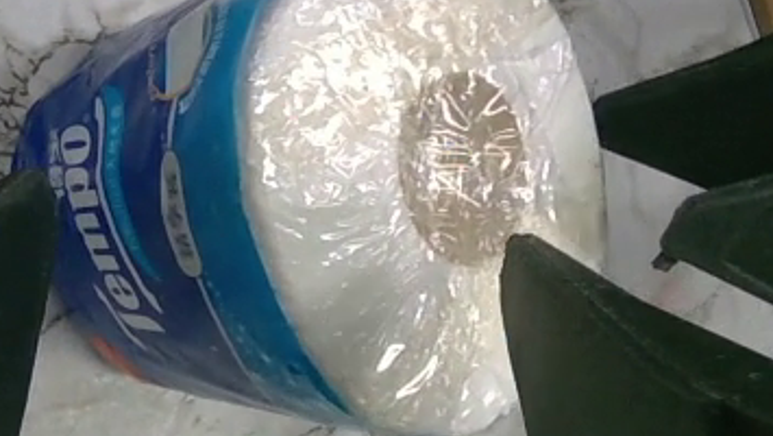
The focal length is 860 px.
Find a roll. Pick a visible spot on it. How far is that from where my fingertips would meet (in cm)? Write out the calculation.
Where the fingertips would meet: at (267, 255), depth ≈ 14.9 cm
Roll: at (295, 168), depth ≈ 14.5 cm
Forward = object depth − fingertip depth = 14.5 − 14.9 = -0.4 cm
Right of the fingertips ≈ 0.5 cm
Down from the fingertips ≈ -1.5 cm
Straight-line distance = √(forward² + right² + down²) = √((-0.4)² + 0.5² + (-1.5)²) = 1.6 cm
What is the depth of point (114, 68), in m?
0.189
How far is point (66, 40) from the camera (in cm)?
24.2
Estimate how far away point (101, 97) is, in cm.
18.6
